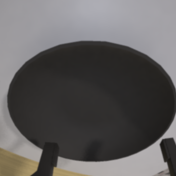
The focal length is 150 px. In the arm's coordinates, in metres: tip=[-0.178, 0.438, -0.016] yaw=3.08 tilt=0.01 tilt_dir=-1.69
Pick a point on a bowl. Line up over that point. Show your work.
Bowl: at (92, 100)
Spot straight below the gripper: (107, 98)
Offset right in the picture ≈ -0.017 m
Offset up in the picture ≈ -0.003 m
Picture right, in the arm's axes = (cos(yaw), sin(yaw)) = (cos(3.08), sin(3.08)) = (-0.998, 0.062)
Picture up, in the arm's axes = (-sin(yaw), cos(yaw)) = (-0.062, -0.998)
Move = offset right × picture right + offset up × picture up = -0.017 × (-0.998, 0.062) + (-0.003) × (-0.062, -0.998) = (0.017, 0.002) m
New position = tip + move = (-0.178, 0.438) + (0.017, 0.002) = (-0.161, 0.440) m
Length of the move = √(0.017² + 0.002²) = 0.017 m
Lined up before the move (within 0.02 m)? 0.017 < 0.02, so yes
